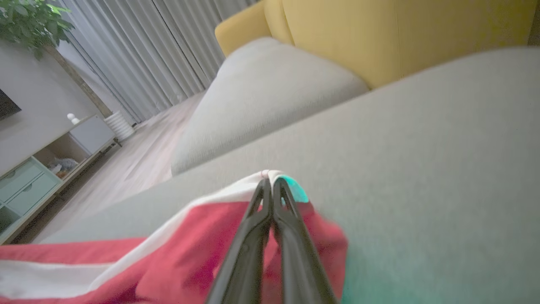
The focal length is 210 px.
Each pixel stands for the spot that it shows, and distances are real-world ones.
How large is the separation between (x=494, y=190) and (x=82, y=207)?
2245 millimetres

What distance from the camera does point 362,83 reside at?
49.9cm

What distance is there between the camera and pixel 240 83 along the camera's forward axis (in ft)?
2.560

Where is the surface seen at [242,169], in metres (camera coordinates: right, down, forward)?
(-0.039, 0.001, 0.288)

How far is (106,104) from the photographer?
3.139m

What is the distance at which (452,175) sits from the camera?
156 millimetres

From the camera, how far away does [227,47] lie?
8.137ft

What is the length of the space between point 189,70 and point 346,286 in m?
3.821

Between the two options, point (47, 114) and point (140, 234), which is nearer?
point (140, 234)

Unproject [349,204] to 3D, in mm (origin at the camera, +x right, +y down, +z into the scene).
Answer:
(65, 29, 171)

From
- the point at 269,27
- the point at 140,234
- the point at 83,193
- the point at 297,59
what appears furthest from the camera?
the point at 269,27

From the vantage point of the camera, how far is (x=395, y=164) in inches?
7.28

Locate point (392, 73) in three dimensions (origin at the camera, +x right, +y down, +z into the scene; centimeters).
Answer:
(26.1, -20.6, 44.1)

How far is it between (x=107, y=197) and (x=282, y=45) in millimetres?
1641

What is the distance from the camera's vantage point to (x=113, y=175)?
6.300 feet

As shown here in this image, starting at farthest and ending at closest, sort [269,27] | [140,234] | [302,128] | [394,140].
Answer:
[269,27], [302,128], [140,234], [394,140]

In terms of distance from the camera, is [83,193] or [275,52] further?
[83,193]

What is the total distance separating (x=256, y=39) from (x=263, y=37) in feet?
0.272

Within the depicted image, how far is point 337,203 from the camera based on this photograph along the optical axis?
0.176m

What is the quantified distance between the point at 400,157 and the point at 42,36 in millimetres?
3802

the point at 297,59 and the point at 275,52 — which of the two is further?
the point at 275,52

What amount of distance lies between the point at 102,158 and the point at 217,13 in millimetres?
2565

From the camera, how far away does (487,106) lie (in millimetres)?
197
